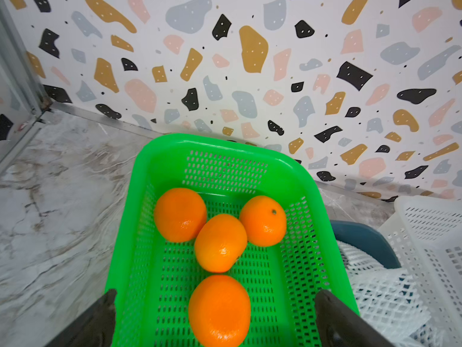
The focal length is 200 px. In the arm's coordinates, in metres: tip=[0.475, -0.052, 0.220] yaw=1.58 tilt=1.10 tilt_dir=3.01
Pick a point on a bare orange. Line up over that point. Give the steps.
Bare orange: pixel (218, 307)
Where the gripper would land: (174, 325)
Offset right in the image ≈ 0.041 m
Offset up in the image ≈ 0.013 m
Image right, in the arm's axes = (cos(yaw), sin(yaw)) = (cos(1.58), sin(1.58)) = (-0.009, 1.000)
Image up, in the arm's axes = (-sin(yaw), cos(yaw)) = (-1.000, -0.009)
Move = offset right × image right + offset up × image up = 0.041 × (-0.009, 1.000) + 0.013 × (-1.000, -0.009) = (-0.013, 0.041) m
Target = tip + move = (0.475, -0.052) + (-0.013, 0.041) = (0.462, -0.011) m
Length of the move = √((-0.013)² + 0.041²) = 0.043 m
Lined up already (within 0.02 m)? 0.043 ≥ 0.02, so no
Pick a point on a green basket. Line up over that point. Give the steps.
Green basket: pixel (156, 273)
Where the gripper would land: (174, 325)
Offset right in the image ≈ -0.030 m
Offset up in the image ≈ 0.055 m
Image right, in the arm's axes = (cos(yaw), sin(yaw)) = (cos(1.58), sin(1.58)) = (-0.009, 1.000)
Image up, in the arm's axes = (-sin(yaw), cos(yaw)) = (-1.000, -0.009)
Move = offset right × image right + offset up × image up = -0.030 × (-0.009, 1.000) + 0.055 × (-1.000, -0.009) = (-0.055, -0.030) m
Target = tip + move = (0.475, -0.052) + (-0.055, -0.030) = (0.420, -0.082) m
Length of the move = √((-0.055)² + (-0.030)²) = 0.063 m
Lined up already (within 0.02 m)? 0.063 ≥ 0.02, so no
